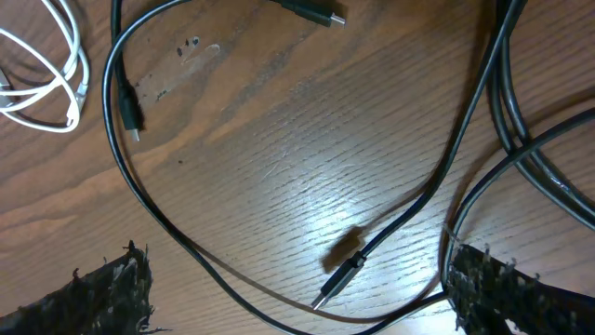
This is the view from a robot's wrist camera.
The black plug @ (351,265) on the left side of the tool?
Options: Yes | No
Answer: No
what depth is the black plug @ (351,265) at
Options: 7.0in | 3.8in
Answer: 7.0in
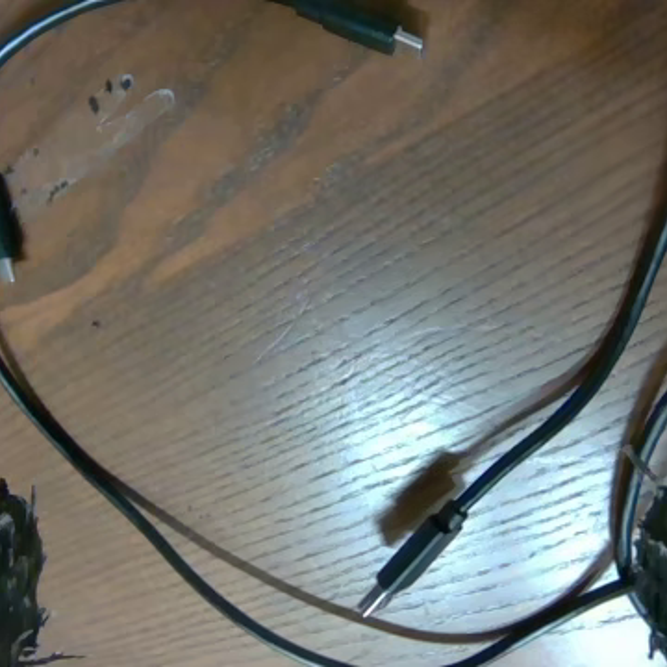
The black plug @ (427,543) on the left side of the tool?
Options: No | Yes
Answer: No
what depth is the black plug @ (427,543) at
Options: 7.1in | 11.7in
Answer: 7.1in
